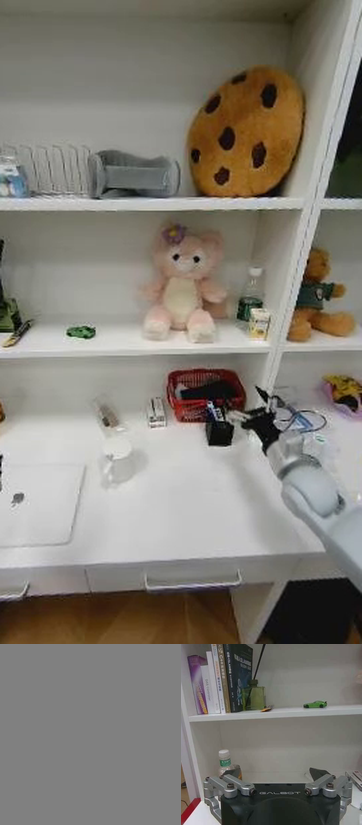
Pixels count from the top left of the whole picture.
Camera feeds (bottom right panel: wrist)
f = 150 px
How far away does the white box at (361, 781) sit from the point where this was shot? 64.0 centimetres
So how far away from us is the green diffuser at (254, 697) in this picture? 58.2 centimetres
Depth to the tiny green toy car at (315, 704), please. 53.0 centimetres
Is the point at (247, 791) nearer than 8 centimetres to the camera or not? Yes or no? no
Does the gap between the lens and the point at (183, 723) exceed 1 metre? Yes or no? no
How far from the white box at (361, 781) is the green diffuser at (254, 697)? 57.4 centimetres
